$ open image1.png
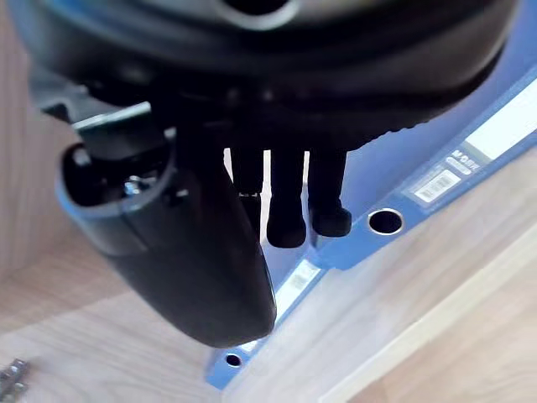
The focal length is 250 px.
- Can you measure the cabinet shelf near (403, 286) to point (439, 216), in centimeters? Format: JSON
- {"estimate_cm": 5.1}
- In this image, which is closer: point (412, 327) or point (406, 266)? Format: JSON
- {"estimate": "point (412, 327)"}
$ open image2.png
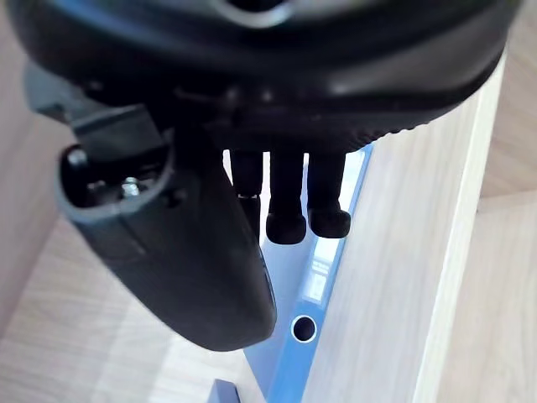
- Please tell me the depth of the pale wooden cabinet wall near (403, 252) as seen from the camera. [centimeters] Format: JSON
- {"estimate_cm": 17.9}
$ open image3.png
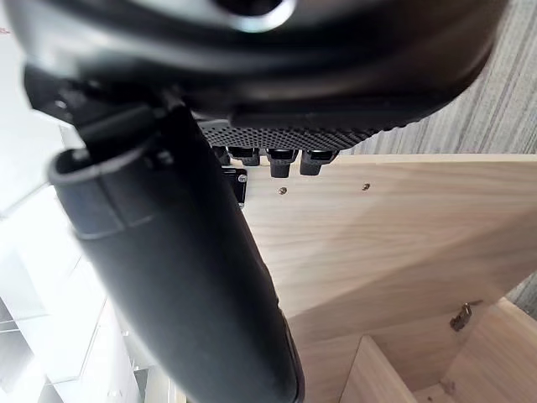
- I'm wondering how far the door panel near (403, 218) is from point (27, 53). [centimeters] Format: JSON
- {"estimate_cm": 37.0}
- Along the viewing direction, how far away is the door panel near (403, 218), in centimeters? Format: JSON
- {"estimate_cm": 33.9}
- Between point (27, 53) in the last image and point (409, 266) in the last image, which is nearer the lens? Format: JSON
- {"estimate": "point (27, 53) in the last image"}
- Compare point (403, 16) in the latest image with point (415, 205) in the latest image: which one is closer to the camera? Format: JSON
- {"estimate": "point (403, 16) in the latest image"}
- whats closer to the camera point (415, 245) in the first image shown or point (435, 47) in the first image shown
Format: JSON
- {"estimate": "point (435, 47) in the first image shown"}
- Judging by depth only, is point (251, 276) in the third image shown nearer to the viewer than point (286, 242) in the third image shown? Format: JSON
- {"estimate": true}
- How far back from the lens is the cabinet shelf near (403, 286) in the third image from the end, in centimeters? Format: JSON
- {"estimate_cm": 16.4}
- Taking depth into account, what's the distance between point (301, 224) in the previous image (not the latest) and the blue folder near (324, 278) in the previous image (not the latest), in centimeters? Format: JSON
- {"estimate_cm": 13.8}
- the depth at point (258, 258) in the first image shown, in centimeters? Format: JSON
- {"estimate_cm": 8.2}
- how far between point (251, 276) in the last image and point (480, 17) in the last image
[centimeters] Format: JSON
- {"estimate_cm": 7.1}
